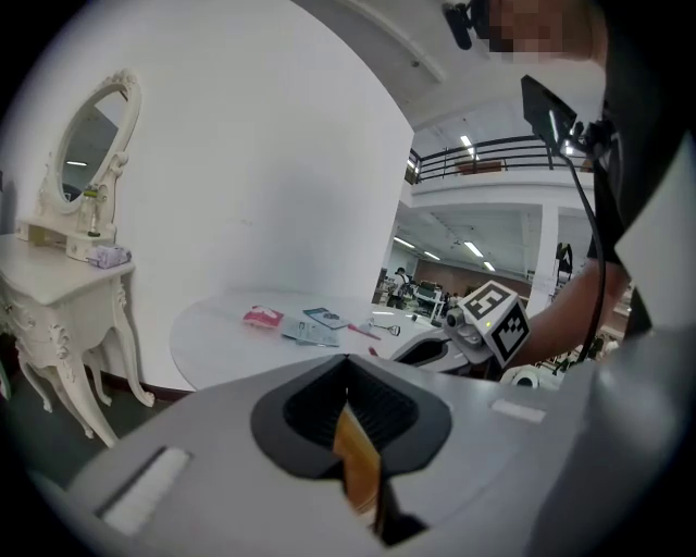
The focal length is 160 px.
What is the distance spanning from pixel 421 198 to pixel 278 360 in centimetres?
332.4

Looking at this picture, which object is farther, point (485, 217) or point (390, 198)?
point (485, 217)

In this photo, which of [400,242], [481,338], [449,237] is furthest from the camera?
[400,242]

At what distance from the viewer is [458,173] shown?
241.7 centimetres

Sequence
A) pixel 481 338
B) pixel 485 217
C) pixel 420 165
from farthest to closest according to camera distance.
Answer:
pixel 420 165
pixel 485 217
pixel 481 338

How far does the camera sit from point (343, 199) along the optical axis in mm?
771

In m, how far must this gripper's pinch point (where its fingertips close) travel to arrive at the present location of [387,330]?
0.531

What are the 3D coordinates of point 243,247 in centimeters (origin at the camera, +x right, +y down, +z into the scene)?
(-41.8, -12.5, 60.0)

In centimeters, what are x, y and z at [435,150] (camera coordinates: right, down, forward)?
(308.3, -439.4, 440.6)

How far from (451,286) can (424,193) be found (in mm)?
4383

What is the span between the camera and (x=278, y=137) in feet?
1.795

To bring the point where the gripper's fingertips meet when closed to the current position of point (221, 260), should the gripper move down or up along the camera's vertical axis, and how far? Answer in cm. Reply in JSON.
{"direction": "up", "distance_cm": 12.4}

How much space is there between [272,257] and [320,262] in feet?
0.743

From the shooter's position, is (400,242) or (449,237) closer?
(449,237)

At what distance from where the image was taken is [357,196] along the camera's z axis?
80.6cm

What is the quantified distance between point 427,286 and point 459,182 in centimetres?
384.2

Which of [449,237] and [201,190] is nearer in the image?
[201,190]

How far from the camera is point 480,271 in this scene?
4967mm

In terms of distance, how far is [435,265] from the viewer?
5.908 m

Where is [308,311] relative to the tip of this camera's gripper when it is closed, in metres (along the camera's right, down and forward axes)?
(-0.141, 0.066, 0.458)

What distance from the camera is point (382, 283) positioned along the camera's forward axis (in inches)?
176.13

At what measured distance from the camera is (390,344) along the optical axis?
19.24 inches

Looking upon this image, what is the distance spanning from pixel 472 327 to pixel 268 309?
453 mm

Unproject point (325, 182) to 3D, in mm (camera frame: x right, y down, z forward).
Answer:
(-95, -451, 705)

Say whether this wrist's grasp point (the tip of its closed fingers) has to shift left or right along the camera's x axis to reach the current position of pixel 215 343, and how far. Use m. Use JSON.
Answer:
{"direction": "left", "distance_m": 0.261}

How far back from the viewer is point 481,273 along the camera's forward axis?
16.168 ft

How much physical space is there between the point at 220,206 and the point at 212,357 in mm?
570
